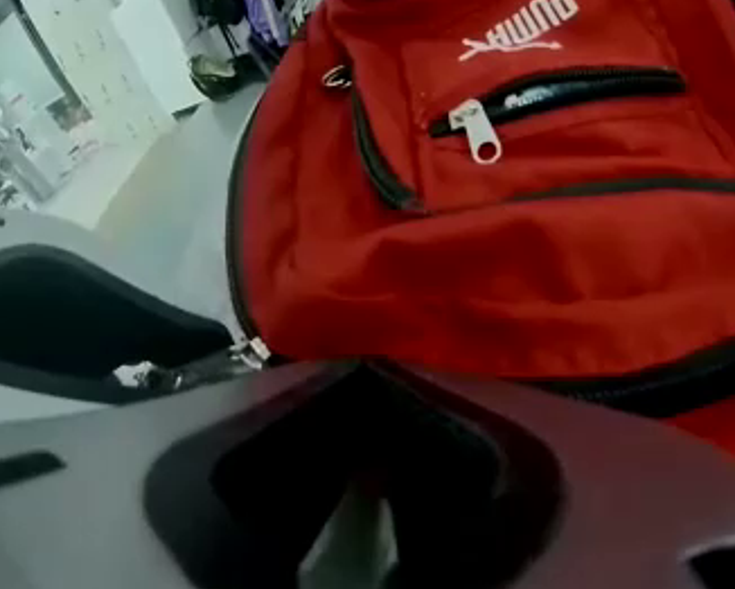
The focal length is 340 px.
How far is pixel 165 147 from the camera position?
83.52 inches

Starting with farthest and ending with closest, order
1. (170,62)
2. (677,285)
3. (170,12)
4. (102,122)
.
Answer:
(102,122) → (170,62) → (170,12) → (677,285)

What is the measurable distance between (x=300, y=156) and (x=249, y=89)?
250.3 cm

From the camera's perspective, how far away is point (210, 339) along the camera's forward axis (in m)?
0.130

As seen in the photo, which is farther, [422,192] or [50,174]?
[50,174]

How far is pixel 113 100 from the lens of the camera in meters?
2.177

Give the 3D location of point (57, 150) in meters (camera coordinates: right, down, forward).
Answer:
(-3.418, -1.319, 2.715)

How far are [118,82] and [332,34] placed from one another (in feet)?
10.124

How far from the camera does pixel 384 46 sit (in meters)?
0.189

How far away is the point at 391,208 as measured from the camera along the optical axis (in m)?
0.134

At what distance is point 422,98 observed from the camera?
0.163 m

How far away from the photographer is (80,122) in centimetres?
281.5

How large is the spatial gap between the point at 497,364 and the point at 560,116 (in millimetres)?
110

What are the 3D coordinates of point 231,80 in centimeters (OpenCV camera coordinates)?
(-103.2, -152.1, 205.8)

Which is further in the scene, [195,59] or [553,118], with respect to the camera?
[195,59]

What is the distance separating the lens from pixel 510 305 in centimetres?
10.2

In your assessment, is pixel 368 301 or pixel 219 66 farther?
pixel 219 66

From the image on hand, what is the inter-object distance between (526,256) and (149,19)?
290.5 cm

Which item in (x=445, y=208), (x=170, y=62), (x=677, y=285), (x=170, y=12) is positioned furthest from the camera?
(x=170, y=62)

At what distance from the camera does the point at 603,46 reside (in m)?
0.124

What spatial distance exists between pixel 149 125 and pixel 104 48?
2.455ft

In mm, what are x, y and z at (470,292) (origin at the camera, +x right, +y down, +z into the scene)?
(32, 0, 107)

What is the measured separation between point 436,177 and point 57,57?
11.986ft
